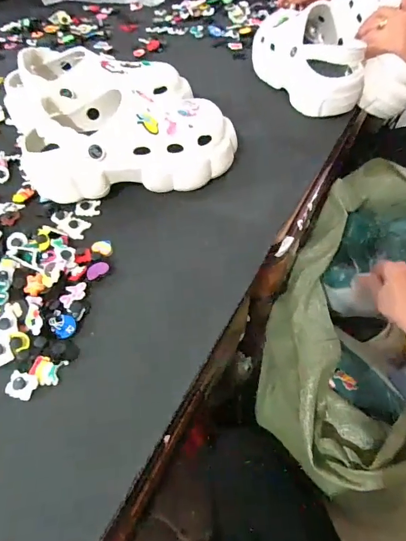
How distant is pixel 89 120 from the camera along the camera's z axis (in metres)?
0.497

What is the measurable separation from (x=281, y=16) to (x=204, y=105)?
32.4 centimetres

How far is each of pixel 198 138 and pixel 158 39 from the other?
1.586ft

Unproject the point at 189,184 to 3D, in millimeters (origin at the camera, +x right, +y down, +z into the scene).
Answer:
(-17, -110, 487)

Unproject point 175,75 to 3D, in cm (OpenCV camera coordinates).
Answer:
(-4.2, -29.3, 57.7)

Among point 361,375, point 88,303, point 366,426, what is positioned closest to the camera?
point 88,303

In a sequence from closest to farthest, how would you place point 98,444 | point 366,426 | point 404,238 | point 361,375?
point 98,444, point 366,426, point 361,375, point 404,238

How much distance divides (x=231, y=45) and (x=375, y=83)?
12.62 inches

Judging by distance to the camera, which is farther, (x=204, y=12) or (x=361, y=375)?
(x=204, y=12)

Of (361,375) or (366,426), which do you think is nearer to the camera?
(366,426)

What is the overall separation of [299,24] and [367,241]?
355 mm

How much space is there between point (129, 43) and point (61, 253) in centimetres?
60.8

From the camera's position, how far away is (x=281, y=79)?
2.103 ft

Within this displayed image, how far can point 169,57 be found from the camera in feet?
2.547

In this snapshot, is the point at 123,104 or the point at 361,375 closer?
the point at 123,104

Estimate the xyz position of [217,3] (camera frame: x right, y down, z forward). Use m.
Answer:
(0.033, -0.643, 0.932)

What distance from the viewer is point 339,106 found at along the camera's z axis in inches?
22.95

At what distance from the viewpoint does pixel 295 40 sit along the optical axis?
592mm

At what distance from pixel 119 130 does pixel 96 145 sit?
3.2cm

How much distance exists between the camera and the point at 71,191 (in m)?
0.471

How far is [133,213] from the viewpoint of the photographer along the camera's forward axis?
0.486 meters

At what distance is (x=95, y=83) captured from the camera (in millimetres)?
540

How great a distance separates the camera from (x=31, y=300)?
0.381 metres
